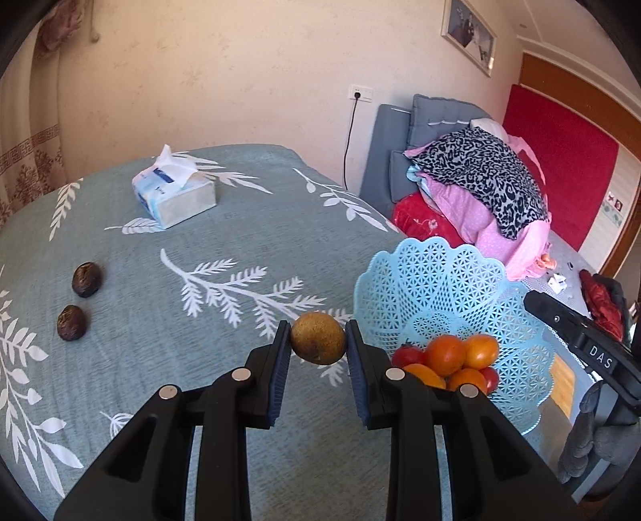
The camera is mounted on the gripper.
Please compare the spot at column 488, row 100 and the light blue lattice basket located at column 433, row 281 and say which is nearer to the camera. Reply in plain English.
Between the spot at column 488, row 100 and the light blue lattice basket located at column 433, row 281, the one more in the foreground is the light blue lattice basket located at column 433, row 281.
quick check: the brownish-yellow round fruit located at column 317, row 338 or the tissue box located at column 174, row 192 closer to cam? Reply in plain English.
Between the brownish-yellow round fruit located at column 317, row 338 and the tissue box located at column 174, row 192, the one more in the foreground is the brownish-yellow round fruit.
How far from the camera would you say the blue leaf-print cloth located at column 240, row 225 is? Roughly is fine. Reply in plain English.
From where the picture was taken, the blue leaf-print cloth located at column 240, row 225 is about 31 centimeters away.
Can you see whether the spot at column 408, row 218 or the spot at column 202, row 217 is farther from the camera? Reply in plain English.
Of the spot at column 408, row 218 and the spot at column 202, row 217, the one with the larger depth is the spot at column 408, row 218.
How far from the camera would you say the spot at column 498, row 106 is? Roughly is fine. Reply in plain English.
The distance between the camera and the spot at column 498, row 106 comes out to 200 centimeters.
